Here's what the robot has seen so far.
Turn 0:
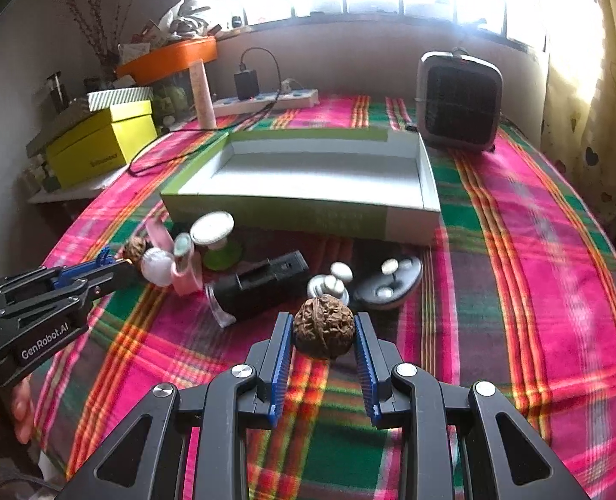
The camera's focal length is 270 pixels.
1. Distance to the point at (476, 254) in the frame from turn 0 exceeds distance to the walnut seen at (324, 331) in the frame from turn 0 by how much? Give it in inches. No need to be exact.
approximately 3 inches
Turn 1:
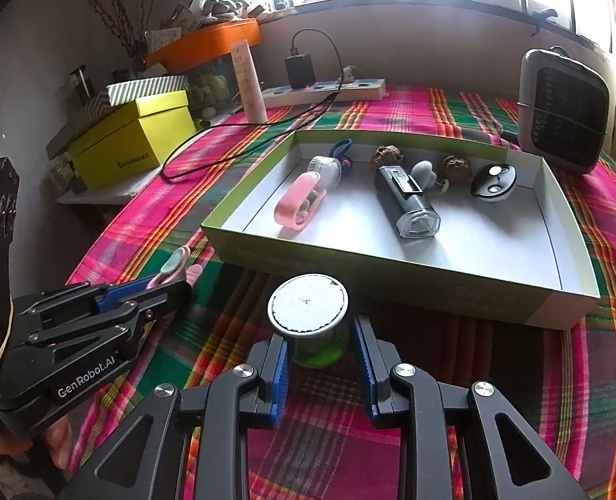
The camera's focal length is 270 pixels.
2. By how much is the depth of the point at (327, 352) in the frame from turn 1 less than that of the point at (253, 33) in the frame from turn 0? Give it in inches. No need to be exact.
16 inches
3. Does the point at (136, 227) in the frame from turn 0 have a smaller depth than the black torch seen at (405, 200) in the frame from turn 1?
no
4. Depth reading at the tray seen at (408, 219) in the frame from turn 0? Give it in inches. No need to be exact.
approximately 7 inches
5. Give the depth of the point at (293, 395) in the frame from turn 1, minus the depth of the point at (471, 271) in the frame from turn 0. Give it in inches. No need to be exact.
-2 inches
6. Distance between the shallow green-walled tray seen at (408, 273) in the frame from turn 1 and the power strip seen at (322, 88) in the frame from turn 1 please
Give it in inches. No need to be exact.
approximately 16 inches
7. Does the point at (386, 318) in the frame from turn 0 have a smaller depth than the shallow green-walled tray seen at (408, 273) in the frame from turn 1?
no
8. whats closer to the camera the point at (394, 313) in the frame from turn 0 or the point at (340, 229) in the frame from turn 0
the point at (394, 313) in the frame from turn 0
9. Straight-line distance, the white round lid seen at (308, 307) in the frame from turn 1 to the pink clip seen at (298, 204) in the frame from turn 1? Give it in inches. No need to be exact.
approximately 4 inches
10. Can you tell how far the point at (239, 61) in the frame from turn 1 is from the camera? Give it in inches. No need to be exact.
approximately 12 inches
